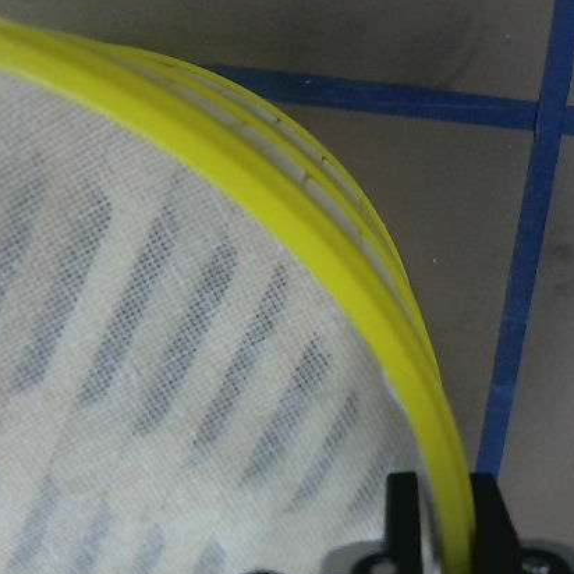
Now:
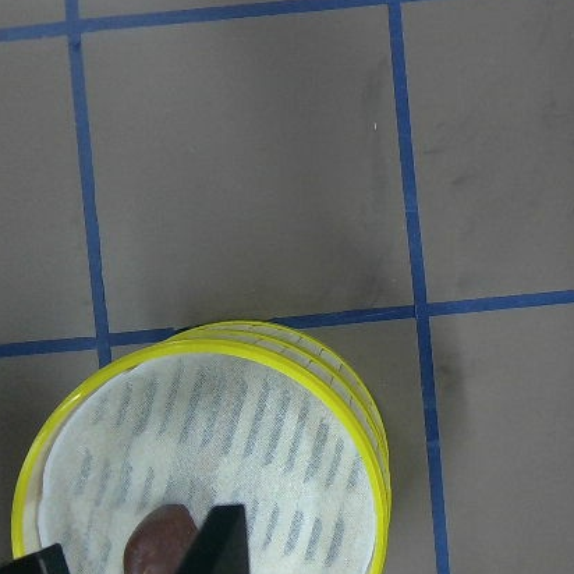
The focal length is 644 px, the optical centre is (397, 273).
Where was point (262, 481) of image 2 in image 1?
[126, 467]
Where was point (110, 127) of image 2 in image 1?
out of view
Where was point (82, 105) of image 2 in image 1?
out of view
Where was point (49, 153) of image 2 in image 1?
out of view
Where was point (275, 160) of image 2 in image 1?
out of view
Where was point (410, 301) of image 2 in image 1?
[530, 93]
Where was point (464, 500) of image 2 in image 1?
[533, 497]
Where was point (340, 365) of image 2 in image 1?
[360, 200]
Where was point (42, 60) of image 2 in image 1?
out of view
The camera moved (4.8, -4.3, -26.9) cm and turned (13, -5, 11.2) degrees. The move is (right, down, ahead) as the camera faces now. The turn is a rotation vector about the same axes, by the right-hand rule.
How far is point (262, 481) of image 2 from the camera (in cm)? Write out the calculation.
Match in image 1: (126, 467)
Lens distortion: small
With the camera's turn undone = (126, 467) rotated by (-13, 5, -11.2) degrees = (225, 681)
Parallax in y = 681 - 481 = 200 px
Pixels from centre = 681 - 273 = 408 px
Depth = (focal length · move down - pixels from centre · move ahead) / parallax = (644 · (-4.3) - 408 · (-26.9)) / 200 = (-2769.2 - (-10975.2)) / 200 = 8206 / 200 = 41.0 cm
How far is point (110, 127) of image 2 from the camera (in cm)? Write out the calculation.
Match in image 1: out of view, so can't triangulate
Depth ≈ 49.0 cm
